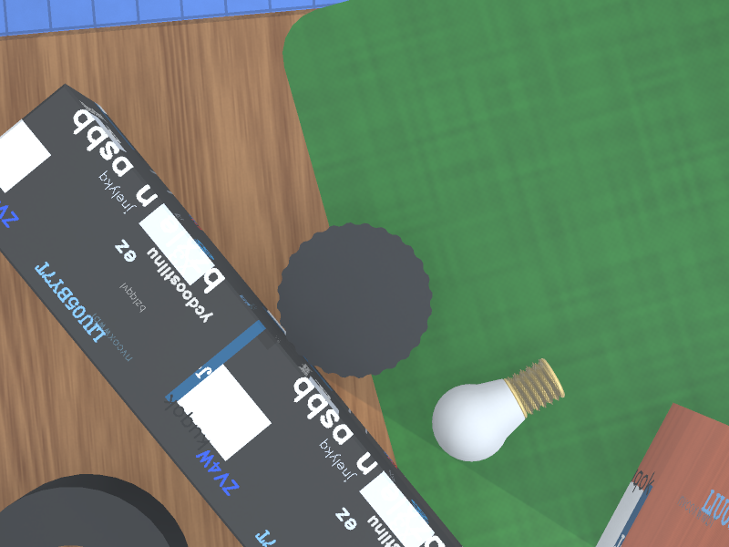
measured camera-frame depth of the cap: 30 cm.
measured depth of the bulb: 29 cm.
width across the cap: 4 cm.
